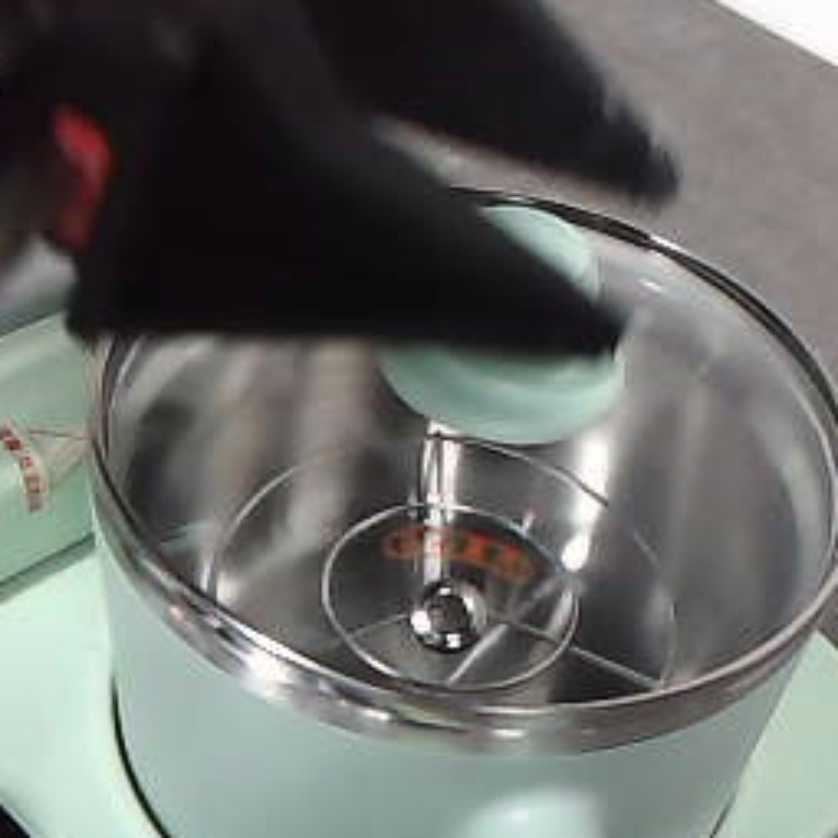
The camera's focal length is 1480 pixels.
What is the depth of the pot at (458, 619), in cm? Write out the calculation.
Physical size: about 12.9 cm
Edge pixels: (116, 677), (729, 794)
Size in pixels = sqrt((729 - 116)^2 + (794 - 677)^2) = 624 px
Depth = focal length * physical size / size in pixels = 1480 * 12.9 / 624 = 30.6 cm
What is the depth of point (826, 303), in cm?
60.5
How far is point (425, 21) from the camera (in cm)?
27.4
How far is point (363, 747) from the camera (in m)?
0.260
